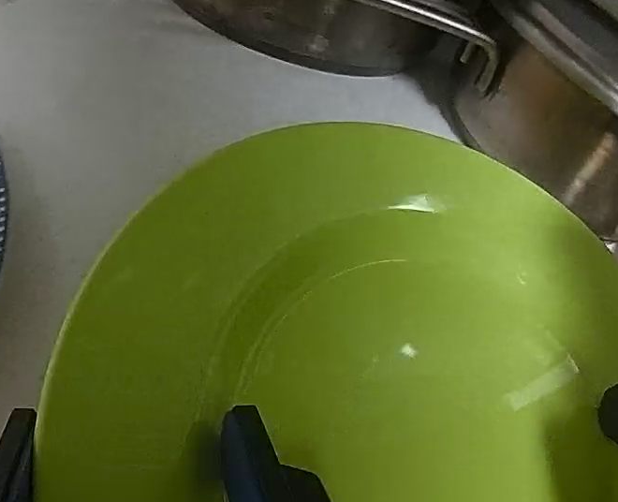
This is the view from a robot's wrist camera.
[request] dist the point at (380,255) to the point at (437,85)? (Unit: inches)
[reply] 8.1 inches
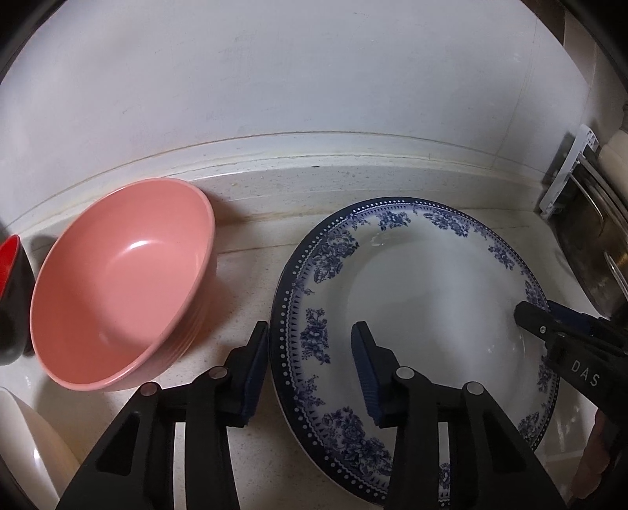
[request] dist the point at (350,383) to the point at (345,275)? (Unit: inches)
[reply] 2.5 inches
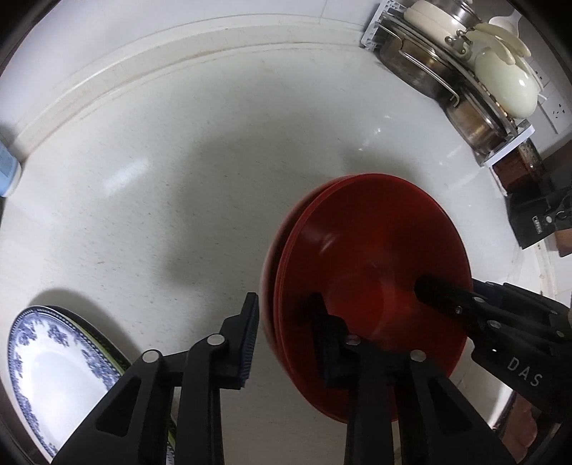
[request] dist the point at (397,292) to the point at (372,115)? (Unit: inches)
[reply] 9.2 inches
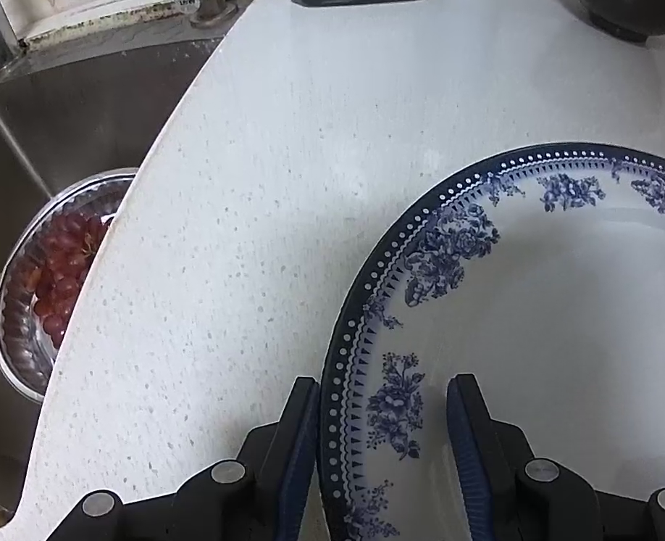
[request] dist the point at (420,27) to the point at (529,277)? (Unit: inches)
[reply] 7.4 inches
